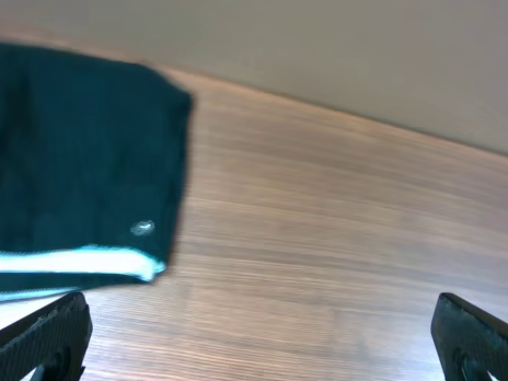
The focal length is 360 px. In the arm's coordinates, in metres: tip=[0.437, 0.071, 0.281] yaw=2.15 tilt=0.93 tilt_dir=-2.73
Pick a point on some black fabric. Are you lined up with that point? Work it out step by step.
Black fabric: at (50, 135)
Where the gripper would land if lowered straight down: (196, 342)
Error right in the picture ≈ -0.169 m
Error up in the picture ≈ 0.191 m
Picture right, in the arm's axes = (cos(yaw), sin(yaw)) = (cos(2.15), sin(2.15)) = (-0.547, 0.837)
Picture up, in the arm's axes = (-sin(yaw), cos(yaw)) = (-0.837, -0.547)
Move = error right · picture right + error up · picture up = -0.169 · (-0.547, 0.837) + 0.191 · (-0.837, -0.547) = (-0.067, -0.246) m
Goal = tip + move = (0.437, 0.071) + (-0.067, -0.246) = (0.370, -0.175) m
Distance to move = √((-0.067)² + (-0.246)²) = 0.255 m
Lined up (within 0.02 m)? 0.255 ≥ 0.02, so no
